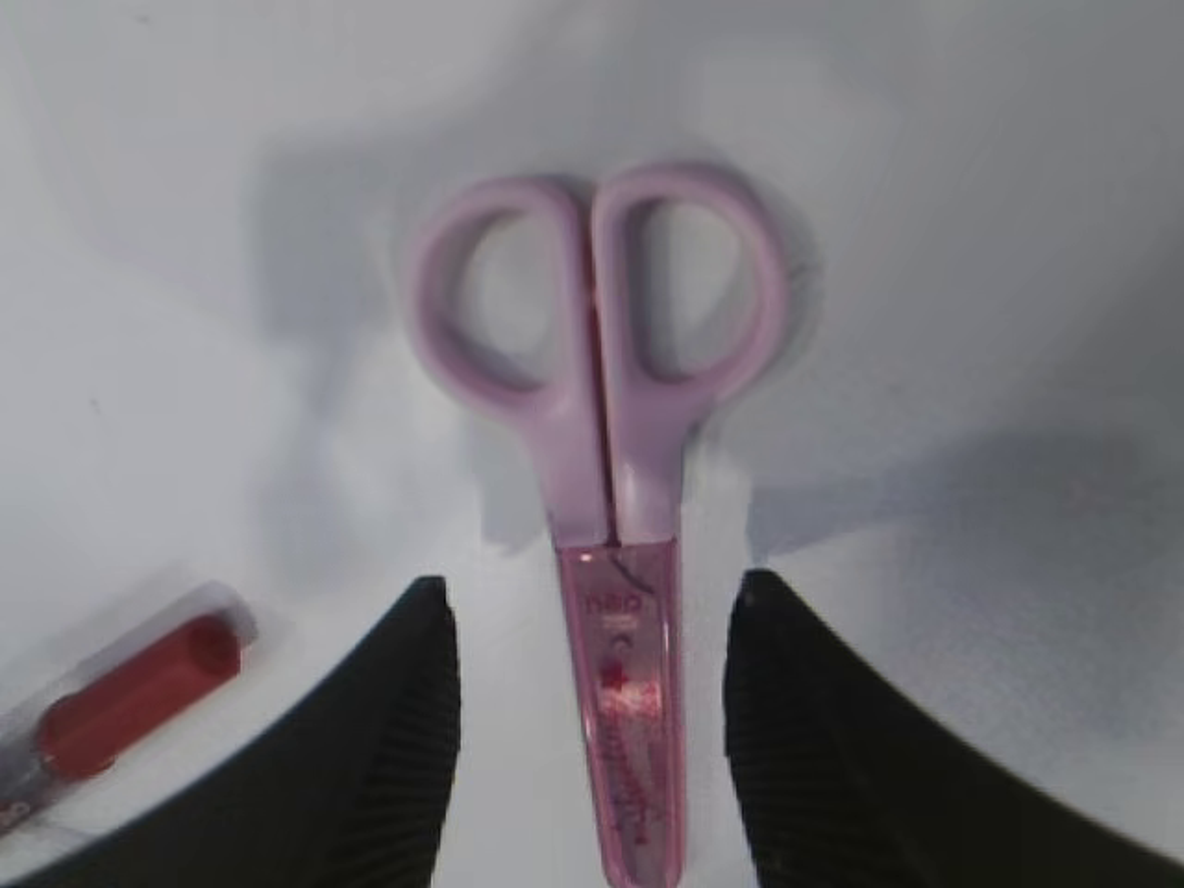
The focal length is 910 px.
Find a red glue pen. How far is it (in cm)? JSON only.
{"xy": [80, 735], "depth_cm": 14.5}
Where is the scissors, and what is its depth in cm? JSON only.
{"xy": [605, 426], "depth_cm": 13.2}
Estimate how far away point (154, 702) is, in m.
0.143
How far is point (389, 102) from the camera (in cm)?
12.1
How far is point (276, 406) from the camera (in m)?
0.136
